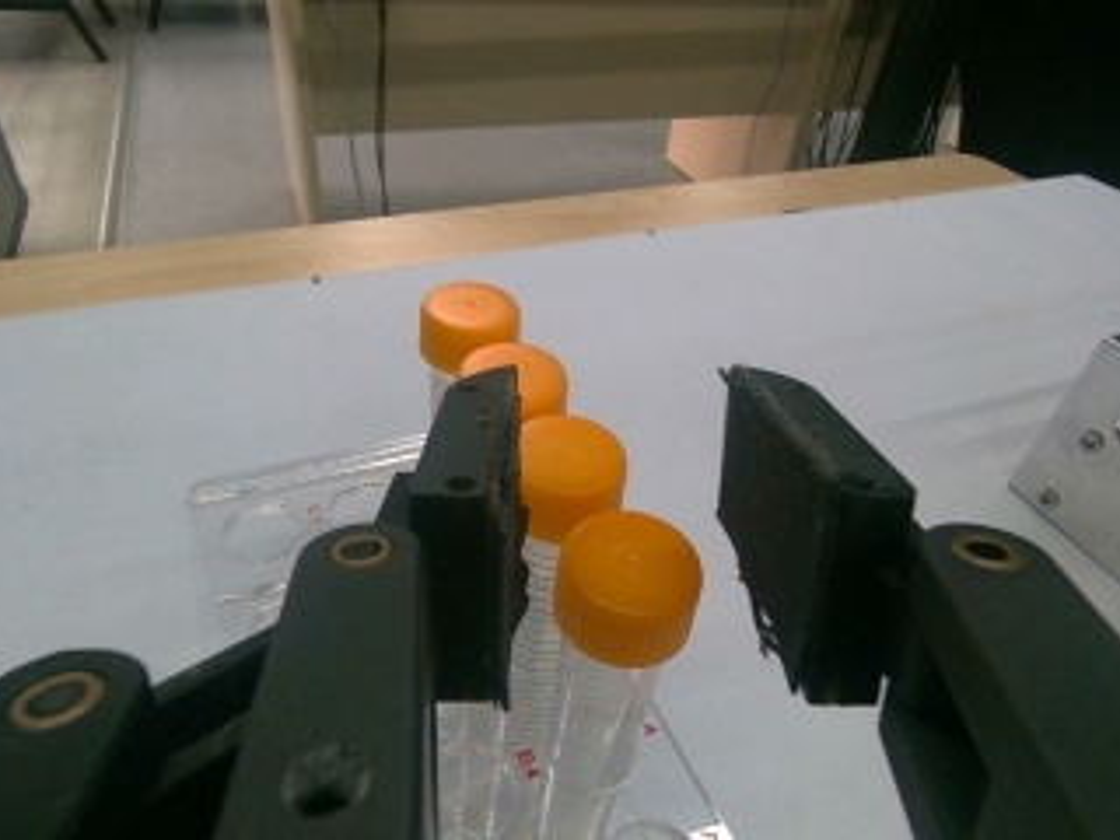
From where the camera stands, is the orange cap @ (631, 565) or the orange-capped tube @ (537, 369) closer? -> orange cap
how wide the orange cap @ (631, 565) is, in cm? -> 1.9
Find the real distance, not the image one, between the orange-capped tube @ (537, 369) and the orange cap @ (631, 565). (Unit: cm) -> 4.4
